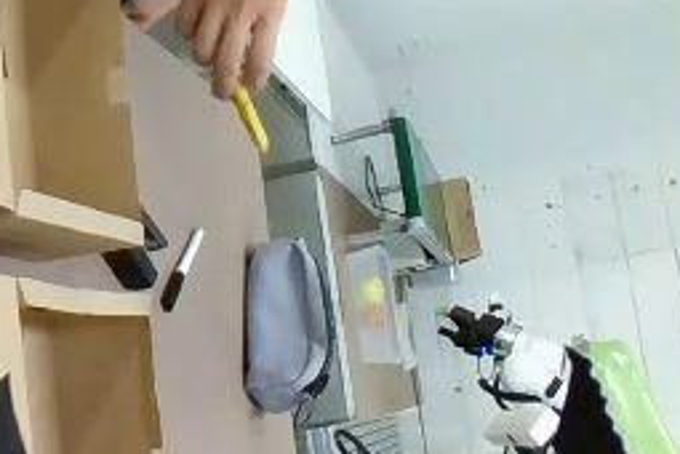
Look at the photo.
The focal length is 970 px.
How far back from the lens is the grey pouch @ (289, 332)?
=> I'd say 1.141 m.
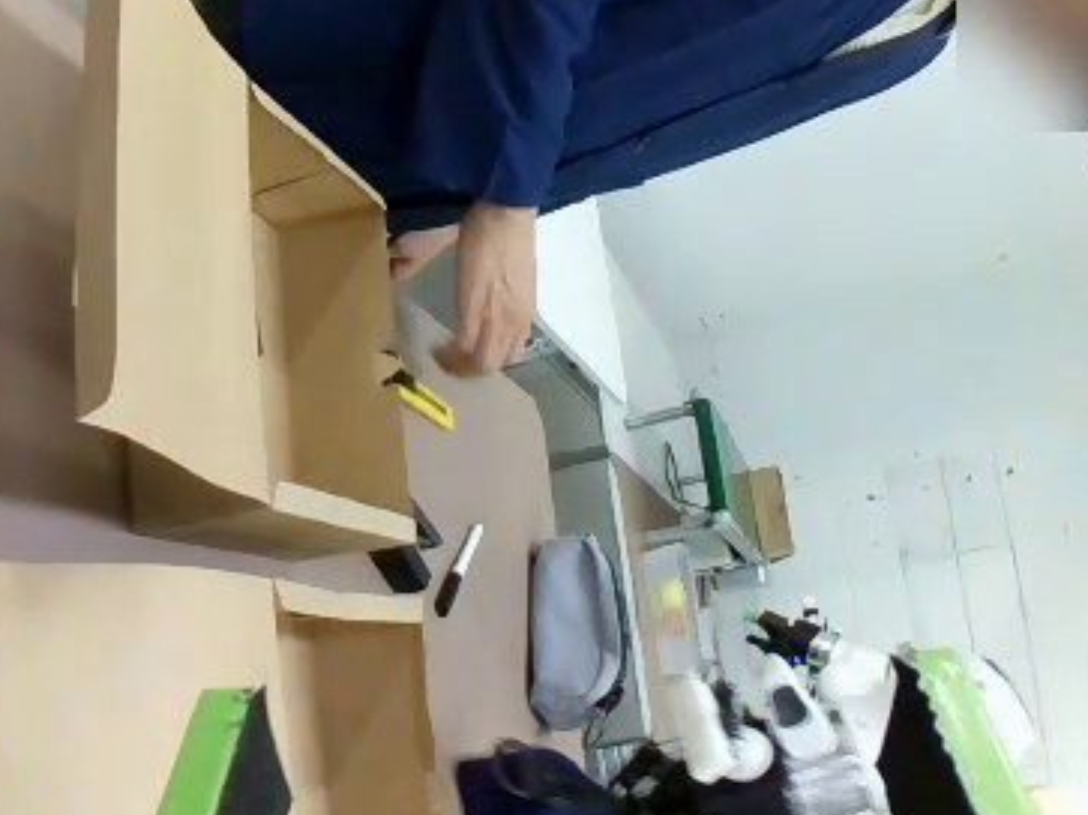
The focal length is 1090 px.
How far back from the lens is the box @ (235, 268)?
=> I'd say 0.517 m.
